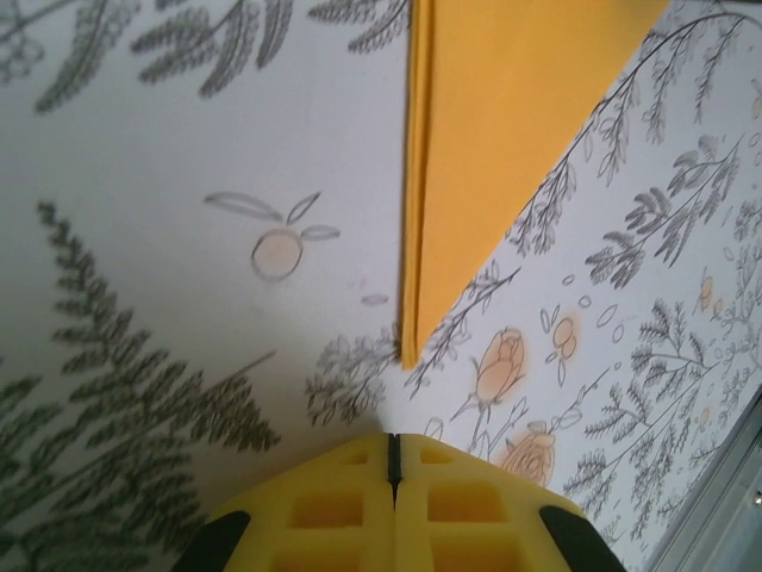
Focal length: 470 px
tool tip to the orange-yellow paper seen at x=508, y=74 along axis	4 centimetres
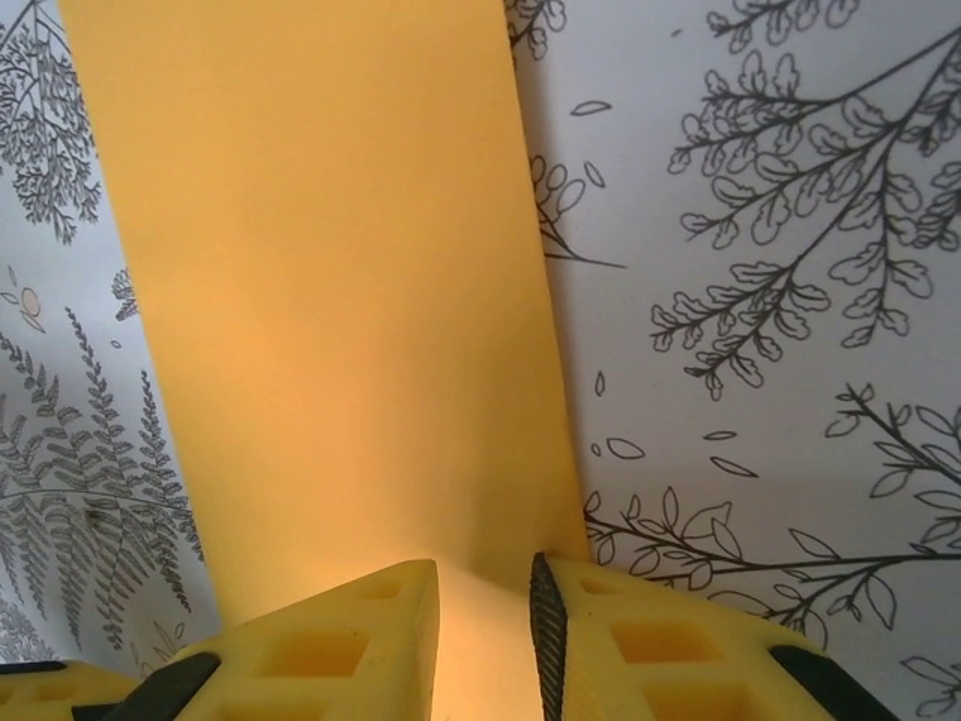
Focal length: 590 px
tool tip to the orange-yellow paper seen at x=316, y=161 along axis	3 centimetres
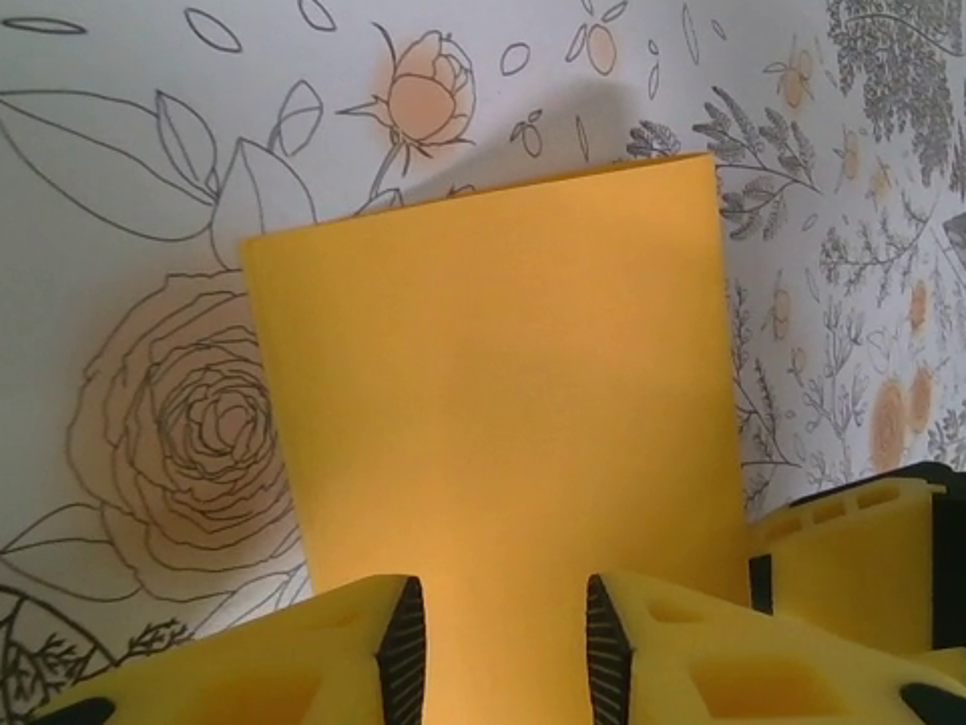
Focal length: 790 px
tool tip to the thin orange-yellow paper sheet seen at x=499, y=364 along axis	4 centimetres
